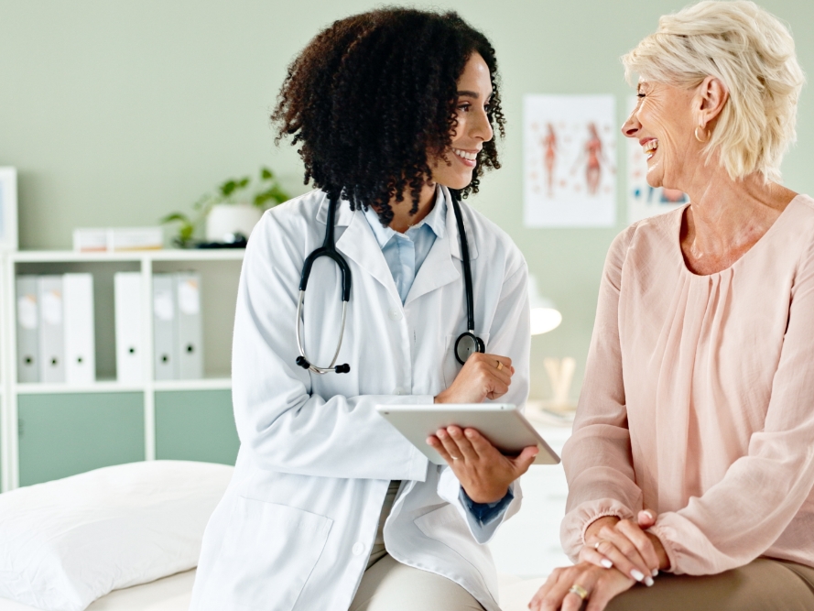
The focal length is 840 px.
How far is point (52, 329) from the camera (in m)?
2.734
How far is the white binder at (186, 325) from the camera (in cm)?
276.0
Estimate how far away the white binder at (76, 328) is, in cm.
274.2
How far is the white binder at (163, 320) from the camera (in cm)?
274.0
